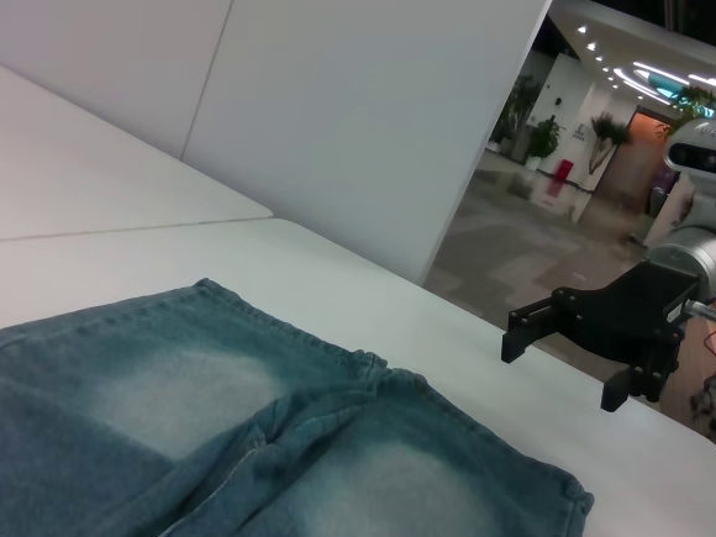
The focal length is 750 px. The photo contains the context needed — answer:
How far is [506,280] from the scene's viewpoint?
3516 millimetres

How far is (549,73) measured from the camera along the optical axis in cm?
557.0

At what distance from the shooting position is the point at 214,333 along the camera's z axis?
0.576 meters

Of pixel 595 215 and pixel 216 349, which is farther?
pixel 595 215

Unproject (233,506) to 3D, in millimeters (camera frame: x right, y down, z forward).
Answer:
(-61, 117, 368)

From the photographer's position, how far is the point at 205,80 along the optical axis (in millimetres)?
1038

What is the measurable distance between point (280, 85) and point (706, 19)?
511.8 cm

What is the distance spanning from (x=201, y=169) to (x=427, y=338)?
1.540 feet

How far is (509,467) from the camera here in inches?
21.62

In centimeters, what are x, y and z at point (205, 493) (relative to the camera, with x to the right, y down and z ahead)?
(-7.7, 11.4, 38.2)

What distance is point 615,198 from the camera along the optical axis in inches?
218.75

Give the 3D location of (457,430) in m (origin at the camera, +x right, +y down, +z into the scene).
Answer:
(0.076, 0.124, 0.574)

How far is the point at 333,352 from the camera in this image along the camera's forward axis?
620mm

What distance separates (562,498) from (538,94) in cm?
542.4

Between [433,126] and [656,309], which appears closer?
[656,309]

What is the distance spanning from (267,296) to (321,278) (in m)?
0.123

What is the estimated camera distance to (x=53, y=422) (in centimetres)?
40.1

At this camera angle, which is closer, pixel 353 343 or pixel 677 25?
pixel 353 343

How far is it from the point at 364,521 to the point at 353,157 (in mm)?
625

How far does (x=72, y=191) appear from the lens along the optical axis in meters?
0.761

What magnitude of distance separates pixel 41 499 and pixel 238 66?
772mm

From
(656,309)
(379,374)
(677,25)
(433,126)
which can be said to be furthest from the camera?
(677,25)

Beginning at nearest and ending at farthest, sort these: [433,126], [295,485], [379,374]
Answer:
1. [295,485]
2. [379,374]
3. [433,126]
